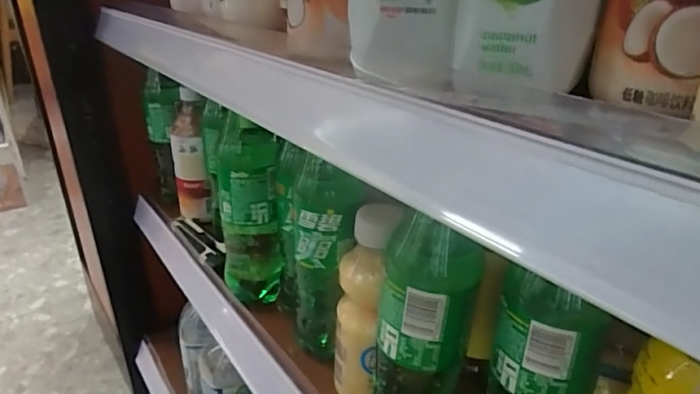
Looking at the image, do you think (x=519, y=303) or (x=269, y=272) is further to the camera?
(x=269, y=272)

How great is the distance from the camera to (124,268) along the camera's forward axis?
0.883 meters

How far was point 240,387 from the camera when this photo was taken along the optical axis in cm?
57.3

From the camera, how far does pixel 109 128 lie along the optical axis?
30.69 inches

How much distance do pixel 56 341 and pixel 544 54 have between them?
4.287ft

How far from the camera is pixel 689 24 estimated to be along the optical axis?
0.166 m

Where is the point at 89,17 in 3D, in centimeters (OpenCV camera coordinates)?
(-37.0, -25.5, 68.9)

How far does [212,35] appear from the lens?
37.6 cm

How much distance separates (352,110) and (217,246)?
16.74 inches

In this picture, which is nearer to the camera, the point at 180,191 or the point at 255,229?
the point at 255,229

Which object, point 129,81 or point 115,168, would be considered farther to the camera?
point 115,168

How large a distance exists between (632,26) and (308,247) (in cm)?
27.7

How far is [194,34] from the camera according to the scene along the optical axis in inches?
15.75

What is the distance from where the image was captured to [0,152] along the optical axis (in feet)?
5.867

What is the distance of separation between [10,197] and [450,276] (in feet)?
6.997

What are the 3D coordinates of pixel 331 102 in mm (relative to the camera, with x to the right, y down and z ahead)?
(-9, -48, 246)

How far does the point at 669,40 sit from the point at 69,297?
4.948 ft

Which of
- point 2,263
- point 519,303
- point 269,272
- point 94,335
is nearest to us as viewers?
point 519,303

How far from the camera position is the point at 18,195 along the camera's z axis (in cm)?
197.5

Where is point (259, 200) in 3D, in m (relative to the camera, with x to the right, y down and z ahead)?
(-0.088, 0.004, 0.471)

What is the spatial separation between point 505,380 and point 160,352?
2.488 ft

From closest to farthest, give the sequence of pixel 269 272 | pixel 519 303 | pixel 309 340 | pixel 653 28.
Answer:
pixel 653 28 → pixel 519 303 → pixel 309 340 → pixel 269 272

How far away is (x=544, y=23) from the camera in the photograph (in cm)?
19.2
